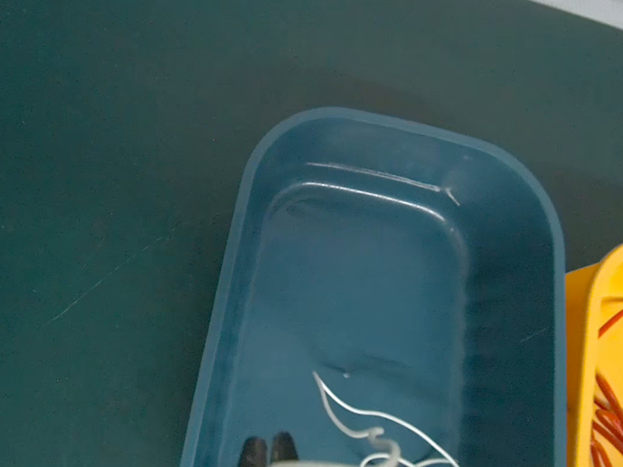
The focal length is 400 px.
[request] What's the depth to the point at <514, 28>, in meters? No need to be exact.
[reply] 0.33 meters
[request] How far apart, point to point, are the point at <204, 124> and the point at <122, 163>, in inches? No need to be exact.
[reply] 2 inches
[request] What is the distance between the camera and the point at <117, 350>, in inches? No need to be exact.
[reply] 9 inches
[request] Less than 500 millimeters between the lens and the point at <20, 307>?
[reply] yes
